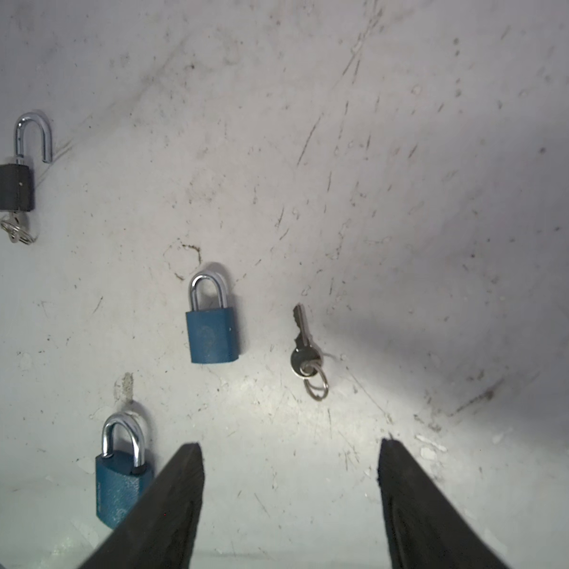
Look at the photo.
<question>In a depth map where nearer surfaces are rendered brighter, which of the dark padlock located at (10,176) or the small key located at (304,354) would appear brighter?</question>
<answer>The small key.</answer>
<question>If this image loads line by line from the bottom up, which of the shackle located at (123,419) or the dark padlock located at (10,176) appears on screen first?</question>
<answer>The shackle.</answer>
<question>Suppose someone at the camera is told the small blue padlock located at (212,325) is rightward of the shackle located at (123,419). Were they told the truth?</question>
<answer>Yes.</answer>
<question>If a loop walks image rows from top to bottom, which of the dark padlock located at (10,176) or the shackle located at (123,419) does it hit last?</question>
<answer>The shackle.</answer>
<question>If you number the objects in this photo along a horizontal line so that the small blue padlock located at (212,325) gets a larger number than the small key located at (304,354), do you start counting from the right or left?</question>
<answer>Right.</answer>
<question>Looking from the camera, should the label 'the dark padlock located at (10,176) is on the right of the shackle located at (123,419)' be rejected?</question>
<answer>Yes.</answer>
